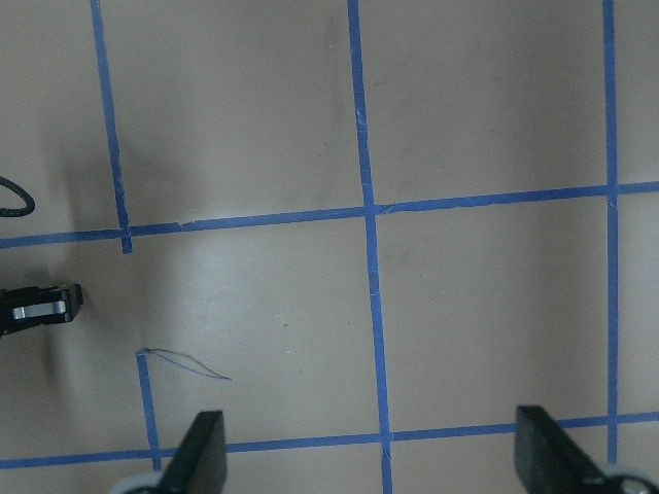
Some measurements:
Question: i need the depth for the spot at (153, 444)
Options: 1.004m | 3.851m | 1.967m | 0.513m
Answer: 0.513m

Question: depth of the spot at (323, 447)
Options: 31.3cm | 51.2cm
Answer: 51.2cm

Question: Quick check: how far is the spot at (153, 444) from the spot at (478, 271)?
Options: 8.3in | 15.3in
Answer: 15.3in

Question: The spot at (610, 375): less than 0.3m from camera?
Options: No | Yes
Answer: No

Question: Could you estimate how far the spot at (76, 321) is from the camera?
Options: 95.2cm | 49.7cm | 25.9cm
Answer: 49.7cm

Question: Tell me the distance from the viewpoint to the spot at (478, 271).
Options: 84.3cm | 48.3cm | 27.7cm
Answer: 48.3cm

